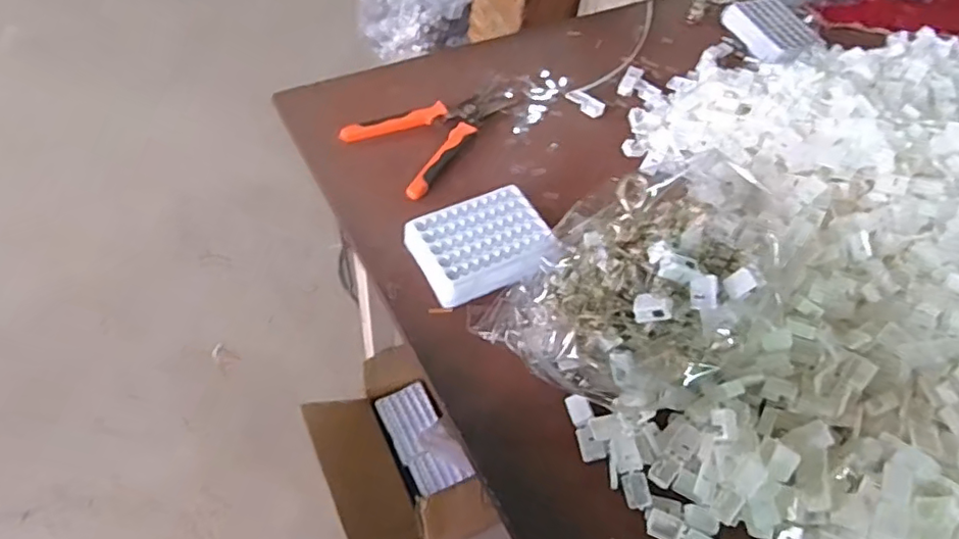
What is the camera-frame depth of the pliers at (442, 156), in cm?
71.2
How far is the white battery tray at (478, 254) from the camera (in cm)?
59.9
